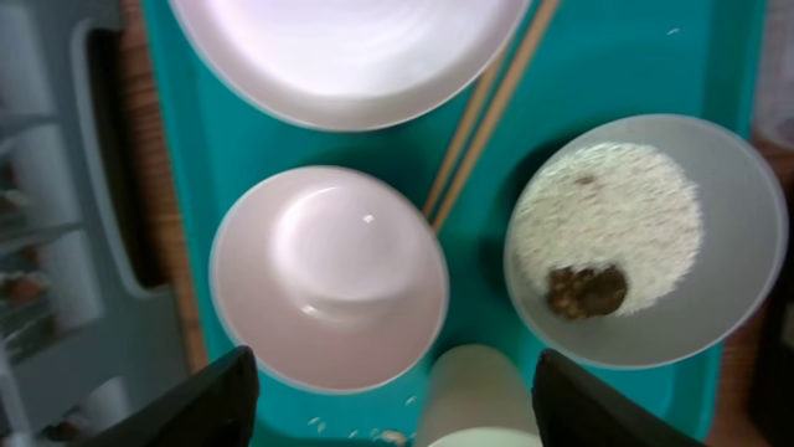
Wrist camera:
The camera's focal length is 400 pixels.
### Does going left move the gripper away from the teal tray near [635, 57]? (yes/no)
Yes.

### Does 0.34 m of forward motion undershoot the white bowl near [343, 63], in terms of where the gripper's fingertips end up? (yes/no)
No.

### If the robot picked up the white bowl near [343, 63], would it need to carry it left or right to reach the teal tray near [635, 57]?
right

